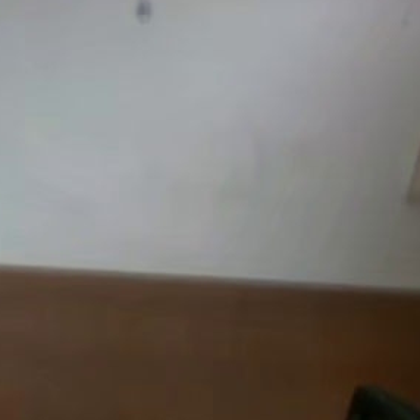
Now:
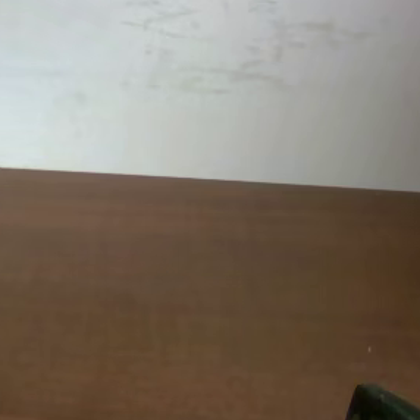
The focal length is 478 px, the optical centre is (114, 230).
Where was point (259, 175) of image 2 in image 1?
[244, 273]
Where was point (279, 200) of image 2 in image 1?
[263, 301]
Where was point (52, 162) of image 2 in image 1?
[50, 260]
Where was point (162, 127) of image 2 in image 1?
[153, 230]
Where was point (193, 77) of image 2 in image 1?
[181, 188]
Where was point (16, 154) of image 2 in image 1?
[17, 253]
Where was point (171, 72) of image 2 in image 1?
[160, 184]
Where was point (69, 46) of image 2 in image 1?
[67, 161]
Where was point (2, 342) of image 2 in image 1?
out of view
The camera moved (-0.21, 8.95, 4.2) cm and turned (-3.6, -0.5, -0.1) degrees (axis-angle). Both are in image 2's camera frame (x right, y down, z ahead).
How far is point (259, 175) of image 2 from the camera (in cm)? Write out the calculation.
Same point in image 1: (244, 273)
Lens distortion: small
Without the rotation = (244, 273) rotated by (3.6, 0.5, 0.1) degrees = (248, 243)
Shift in y = 243 - 175 = 68 px
Pixels from centre = 243 - 230 = 13 px
Depth = (focal length * move down - pixels from centre * move ahead) / shift = (478 * 8.95 - 13 * 4.2) / 68 = (4278.1 - 54.6) / 68 = 4223.5 / 68 = 62.1 cm
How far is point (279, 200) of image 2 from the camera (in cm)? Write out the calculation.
Same point in image 1: (263, 301)
Lens distortion: small
Without the rotation = (263, 301) rotated by (3.6, 0.5, 0.1) degrees = (266, 271)
Shift in y = 271 - 200 = 71 px
Pixels from centre = 271 - 230 = 41 px
Depth = (focal length * move down - pixels from centre * move ahead) / shift = (478 * 8.95 - 41 * 4.2) / 71 = (4278.1 - 172.2) / 71 = 4105.9 / 71 = 57.8 cm
